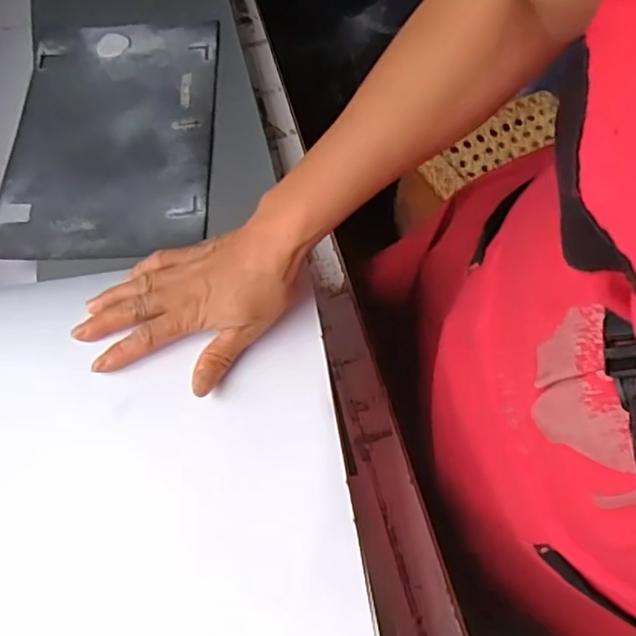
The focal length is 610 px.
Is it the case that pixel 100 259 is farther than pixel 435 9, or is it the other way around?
pixel 100 259

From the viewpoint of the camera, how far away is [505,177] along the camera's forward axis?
55.9 cm

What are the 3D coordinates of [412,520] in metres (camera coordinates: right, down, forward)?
(0.080, 0.171, 0.514)

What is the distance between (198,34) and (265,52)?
88mm

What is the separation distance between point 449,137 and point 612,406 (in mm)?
201

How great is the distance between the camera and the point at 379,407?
56.2cm

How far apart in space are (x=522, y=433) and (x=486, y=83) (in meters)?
0.215

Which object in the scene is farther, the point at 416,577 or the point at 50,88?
the point at 50,88

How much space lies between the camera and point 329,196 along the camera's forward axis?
409 millimetres

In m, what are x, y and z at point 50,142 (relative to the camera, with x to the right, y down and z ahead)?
(-0.296, -0.194, 0.664)

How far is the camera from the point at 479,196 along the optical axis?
572mm

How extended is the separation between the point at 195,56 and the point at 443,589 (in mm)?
633

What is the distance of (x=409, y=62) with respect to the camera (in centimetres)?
38.3

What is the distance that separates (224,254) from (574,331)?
0.765 ft

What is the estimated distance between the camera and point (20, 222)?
2.016ft

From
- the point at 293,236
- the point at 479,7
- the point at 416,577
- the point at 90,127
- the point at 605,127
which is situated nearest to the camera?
the point at 605,127

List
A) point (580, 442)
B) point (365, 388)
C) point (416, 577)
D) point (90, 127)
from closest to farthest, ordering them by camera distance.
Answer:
point (580, 442)
point (416, 577)
point (365, 388)
point (90, 127)

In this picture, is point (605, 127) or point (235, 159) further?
point (235, 159)

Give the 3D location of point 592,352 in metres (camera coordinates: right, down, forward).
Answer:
(0.134, 0.017, 0.301)

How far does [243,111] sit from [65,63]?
228mm

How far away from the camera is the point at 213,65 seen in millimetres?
724

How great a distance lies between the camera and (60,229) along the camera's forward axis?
611 mm

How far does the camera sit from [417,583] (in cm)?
48.9
